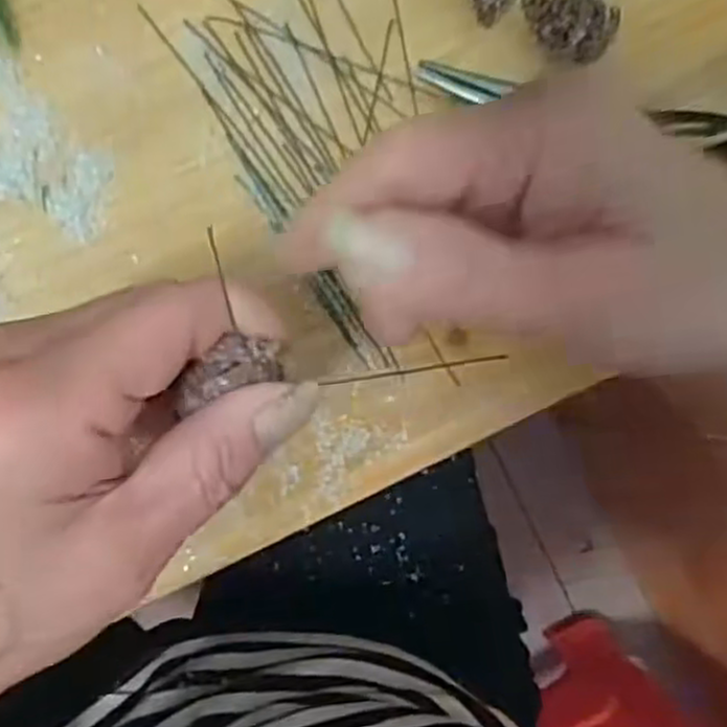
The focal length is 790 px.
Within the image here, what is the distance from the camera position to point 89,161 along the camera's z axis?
278mm

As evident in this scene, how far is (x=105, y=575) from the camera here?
0.554ft

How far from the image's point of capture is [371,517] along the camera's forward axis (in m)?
0.427

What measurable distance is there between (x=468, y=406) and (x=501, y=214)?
0.131m

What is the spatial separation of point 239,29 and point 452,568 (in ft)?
0.983

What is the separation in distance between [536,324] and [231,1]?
18.8 cm

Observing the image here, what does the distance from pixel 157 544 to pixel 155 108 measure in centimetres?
17.6

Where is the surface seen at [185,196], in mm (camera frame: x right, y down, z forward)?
(-66, -62, 286)

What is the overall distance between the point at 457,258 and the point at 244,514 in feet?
0.484

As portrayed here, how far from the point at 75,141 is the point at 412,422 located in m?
0.162

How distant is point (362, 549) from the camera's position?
42.8 cm

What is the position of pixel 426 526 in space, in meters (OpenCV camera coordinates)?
(0.032, 0.088, 0.438)

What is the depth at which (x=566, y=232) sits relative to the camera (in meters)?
0.186

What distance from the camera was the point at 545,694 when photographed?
91.6cm

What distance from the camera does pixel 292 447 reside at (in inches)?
11.46

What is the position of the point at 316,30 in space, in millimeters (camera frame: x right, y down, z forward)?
(-19, -125, 297)

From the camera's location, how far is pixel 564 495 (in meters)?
1.079

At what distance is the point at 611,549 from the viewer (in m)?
1.069
